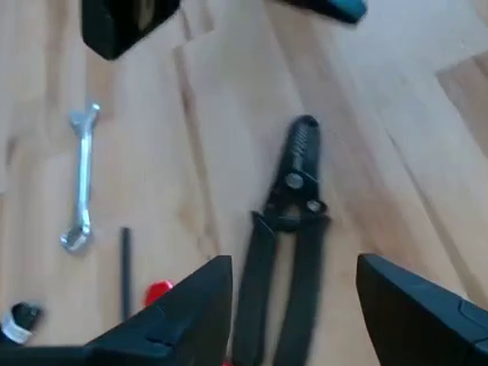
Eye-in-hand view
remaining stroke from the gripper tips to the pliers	126 mm
